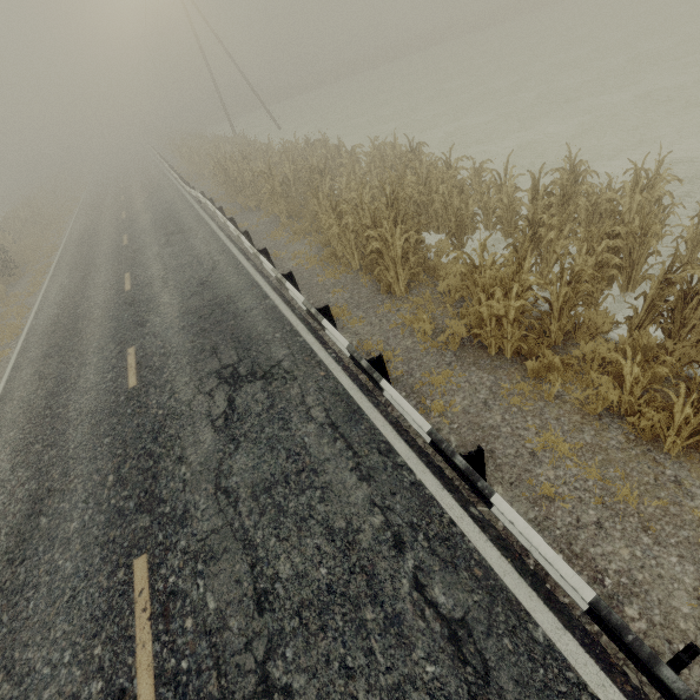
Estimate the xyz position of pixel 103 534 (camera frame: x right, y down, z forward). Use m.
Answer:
(-3.50, 2.61, 5.27)

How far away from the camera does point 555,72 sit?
22.9 metres

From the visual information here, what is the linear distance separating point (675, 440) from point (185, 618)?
5575mm

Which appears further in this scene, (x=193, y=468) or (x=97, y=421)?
(x=97, y=421)

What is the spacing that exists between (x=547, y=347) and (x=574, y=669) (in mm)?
4153

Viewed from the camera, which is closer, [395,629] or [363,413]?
[395,629]

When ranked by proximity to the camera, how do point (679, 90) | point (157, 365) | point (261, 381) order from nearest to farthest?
point (261, 381) < point (157, 365) < point (679, 90)

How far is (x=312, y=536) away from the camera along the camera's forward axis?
176 inches

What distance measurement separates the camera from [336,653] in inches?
139

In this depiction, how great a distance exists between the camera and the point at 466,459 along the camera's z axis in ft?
12.9

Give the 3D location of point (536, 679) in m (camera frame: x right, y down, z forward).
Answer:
(1.55, 2.74, 3.09)

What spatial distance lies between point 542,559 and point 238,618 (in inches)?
123

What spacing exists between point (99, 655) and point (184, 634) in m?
1.01

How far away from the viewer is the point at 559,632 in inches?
130

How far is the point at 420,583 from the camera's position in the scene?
3.82 meters

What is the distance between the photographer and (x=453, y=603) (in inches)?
143

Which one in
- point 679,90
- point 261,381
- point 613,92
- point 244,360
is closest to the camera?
point 261,381

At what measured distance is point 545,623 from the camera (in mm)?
3358

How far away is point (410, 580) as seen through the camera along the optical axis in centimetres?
386

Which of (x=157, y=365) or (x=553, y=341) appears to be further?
(x=157, y=365)

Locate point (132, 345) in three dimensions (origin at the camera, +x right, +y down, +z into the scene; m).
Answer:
(-5.38, -0.10, 9.31)
